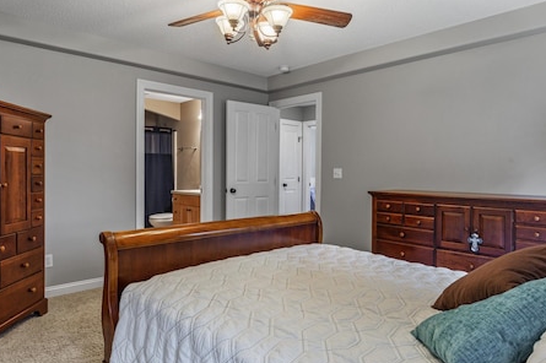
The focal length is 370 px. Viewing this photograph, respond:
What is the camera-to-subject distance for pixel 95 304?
3.30m

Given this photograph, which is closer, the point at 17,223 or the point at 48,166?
the point at 17,223

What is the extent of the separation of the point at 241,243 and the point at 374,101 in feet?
8.14

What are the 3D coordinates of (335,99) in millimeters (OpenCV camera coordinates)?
(750, -979, 4401)

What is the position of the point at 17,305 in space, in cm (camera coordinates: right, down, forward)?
(-185, 90, 276)

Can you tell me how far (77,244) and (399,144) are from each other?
336 cm

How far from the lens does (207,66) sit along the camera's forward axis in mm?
4425

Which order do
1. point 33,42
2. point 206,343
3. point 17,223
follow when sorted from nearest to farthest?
point 206,343, point 17,223, point 33,42

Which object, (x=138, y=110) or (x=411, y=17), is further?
(x=138, y=110)

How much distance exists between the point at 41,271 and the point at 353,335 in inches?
112

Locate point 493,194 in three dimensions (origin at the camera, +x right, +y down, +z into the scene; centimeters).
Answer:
(184, 10, 308)

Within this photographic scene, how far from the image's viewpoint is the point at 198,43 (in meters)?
3.74

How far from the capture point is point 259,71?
482 cm

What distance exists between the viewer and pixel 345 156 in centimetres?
433

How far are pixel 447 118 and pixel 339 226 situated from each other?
1695mm

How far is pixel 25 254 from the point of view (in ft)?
9.29

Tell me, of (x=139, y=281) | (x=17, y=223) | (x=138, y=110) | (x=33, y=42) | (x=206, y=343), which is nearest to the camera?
(x=206, y=343)

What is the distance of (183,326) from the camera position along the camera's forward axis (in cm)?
138

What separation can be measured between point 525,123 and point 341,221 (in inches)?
82.4

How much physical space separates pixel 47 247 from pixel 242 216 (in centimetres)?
216

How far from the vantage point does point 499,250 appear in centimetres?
266

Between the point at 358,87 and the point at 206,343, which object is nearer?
the point at 206,343

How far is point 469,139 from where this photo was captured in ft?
10.9
